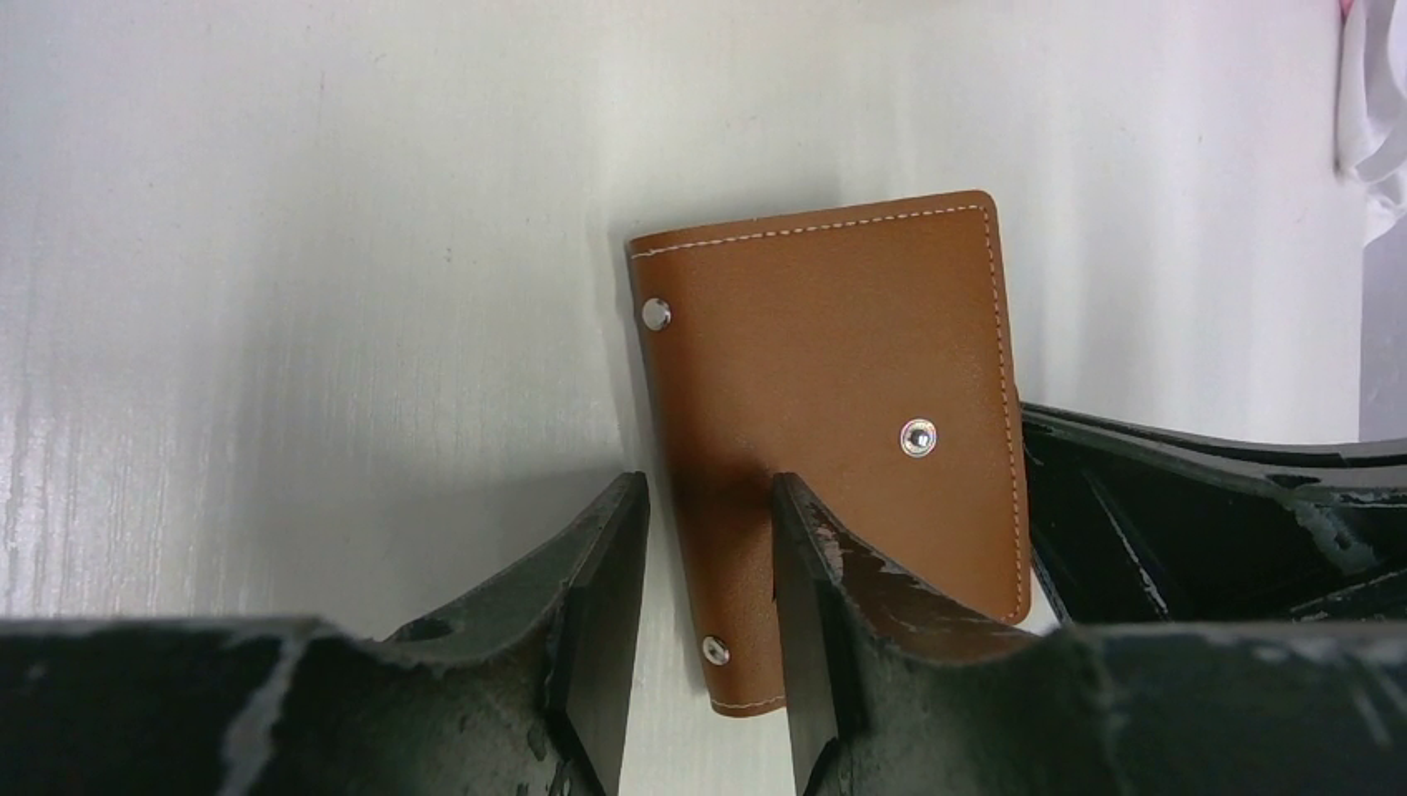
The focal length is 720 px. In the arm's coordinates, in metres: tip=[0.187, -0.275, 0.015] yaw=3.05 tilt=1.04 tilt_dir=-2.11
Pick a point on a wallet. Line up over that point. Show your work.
Wallet: at (823, 315)
Spot straight below the gripper: (705, 489)
Offset right in the picture ≈ 0.023 m
Offset up in the picture ≈ 0.036 m
Picture right, in the arm's axes = (cos(yaw), sin(yaw)) = (cos(3.05), sin(3.05)) = (-0.996, 0.091)
Picture up, in the arm's axes = (-sin(yaw), cos(yaw)) = (-0.091, -0.996)
Move = offset right · picture right + offset up · picture up = 0.023 · (-0.996, 0.091) + 0.036 · (-0.091, -0.996) = (-0.026, -0.034) m
Goal = tip + move = (0.187, -0.275) + (-0.026, -0.034) = (0.161, -0.309) m
Distance to move = √((-0.026)² + (-0.034)²) = 0.043 m
Lined up before moving (within 0.02 m)? 0.043 ≥ 0.02, so no
